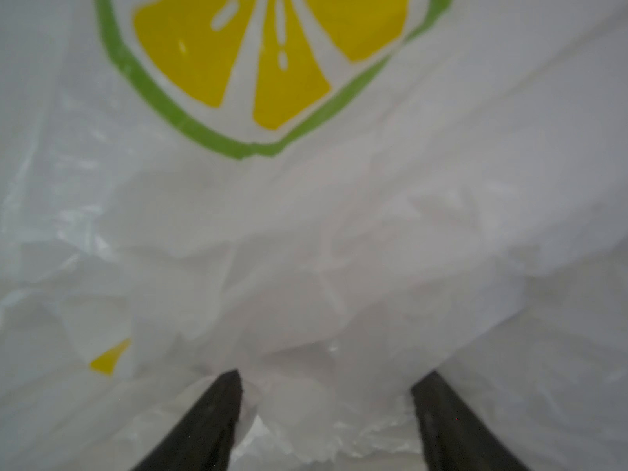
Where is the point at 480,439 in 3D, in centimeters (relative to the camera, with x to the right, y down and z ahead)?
(4.0, 4.6, 6.2)

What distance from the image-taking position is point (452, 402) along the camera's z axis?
7.3cm

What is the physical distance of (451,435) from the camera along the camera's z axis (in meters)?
0.068

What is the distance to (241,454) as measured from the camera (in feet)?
0.388

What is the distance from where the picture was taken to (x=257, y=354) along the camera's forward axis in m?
0.120

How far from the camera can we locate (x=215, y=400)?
0.251 ft

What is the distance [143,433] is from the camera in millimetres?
136

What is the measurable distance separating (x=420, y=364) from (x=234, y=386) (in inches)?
2.65

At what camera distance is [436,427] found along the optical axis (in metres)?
0.077

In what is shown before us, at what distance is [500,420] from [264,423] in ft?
0.301

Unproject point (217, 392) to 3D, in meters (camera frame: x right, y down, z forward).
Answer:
(-0.029, 0.044, 0.080)

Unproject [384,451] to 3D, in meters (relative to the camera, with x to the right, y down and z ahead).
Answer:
(0.028, 0.080, 0.105)

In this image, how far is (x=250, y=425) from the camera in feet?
0.384

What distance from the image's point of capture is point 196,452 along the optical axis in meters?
0.065
